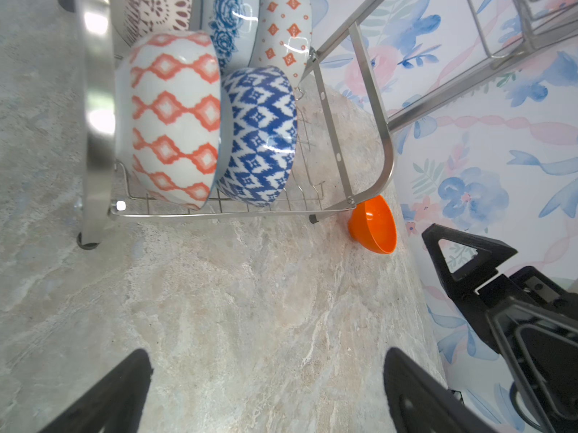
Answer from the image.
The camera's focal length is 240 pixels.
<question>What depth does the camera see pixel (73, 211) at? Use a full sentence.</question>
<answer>Pixel (73, 211) is at a depth of 18.7 cm.</answer>
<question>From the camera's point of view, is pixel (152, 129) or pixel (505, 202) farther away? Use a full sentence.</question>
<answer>Between pixel (505, 202) and pixel (152, 129), the more distant from the lens is pixel (505, 202).</answer>
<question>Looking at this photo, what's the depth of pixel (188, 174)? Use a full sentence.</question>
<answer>The camera sees pixel (188, 174) at a depth of 14.1 cm.</answer>
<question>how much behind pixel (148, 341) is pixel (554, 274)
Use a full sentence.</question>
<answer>The extra depth of pixel (554, 274) over pixel (148, 341) is 36.9 cm.</answer>
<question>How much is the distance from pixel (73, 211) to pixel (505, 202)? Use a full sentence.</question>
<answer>From pixel (73, 211) to pixel (505, 202) it is 82.3 cm.</answer>
